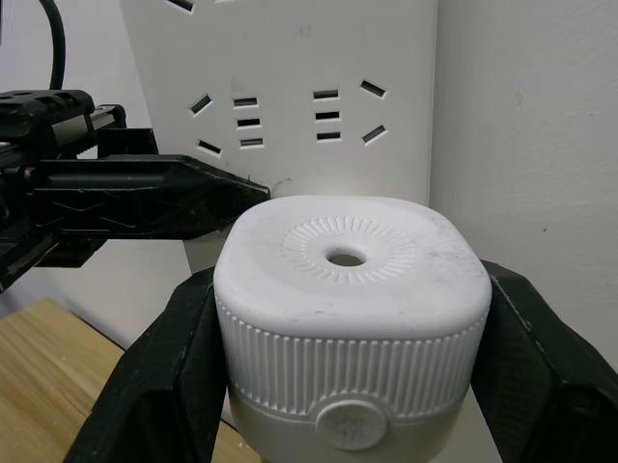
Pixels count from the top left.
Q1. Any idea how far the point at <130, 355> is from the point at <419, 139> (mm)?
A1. Roughly 100 mm.

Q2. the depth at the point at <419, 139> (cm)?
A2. I'd estimate 11.9 cm.

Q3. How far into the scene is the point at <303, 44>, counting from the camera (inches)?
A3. About 4.1 in from the camera.

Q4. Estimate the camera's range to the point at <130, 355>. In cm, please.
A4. The depth is 6.3 cm.

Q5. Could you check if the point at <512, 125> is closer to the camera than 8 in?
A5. yes

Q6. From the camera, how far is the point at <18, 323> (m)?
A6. Close to 0.485 m.

